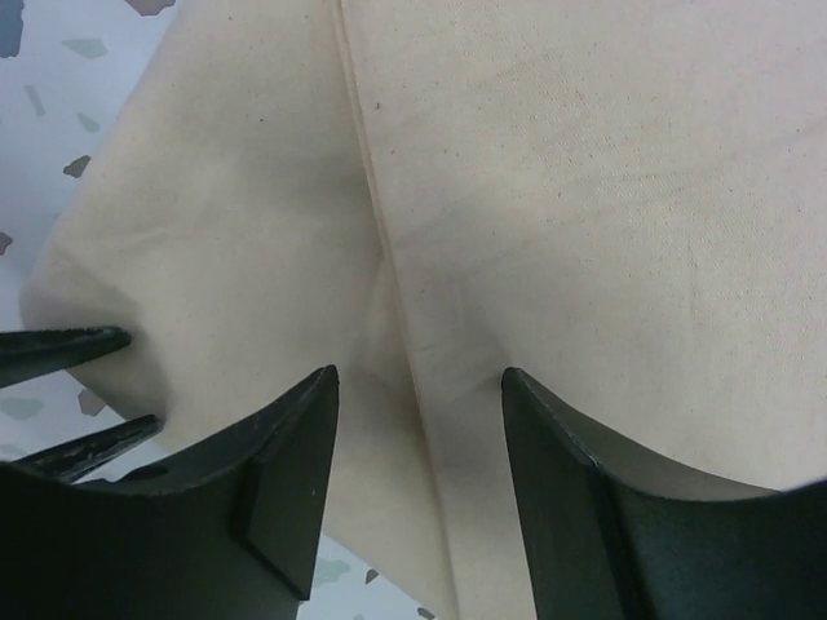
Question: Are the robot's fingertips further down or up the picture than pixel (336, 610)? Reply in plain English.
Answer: The robot's fingertips are further up in the picture.

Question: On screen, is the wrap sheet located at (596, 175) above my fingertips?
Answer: Yes.

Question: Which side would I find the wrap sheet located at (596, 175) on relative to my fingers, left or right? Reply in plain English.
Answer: Should be right.

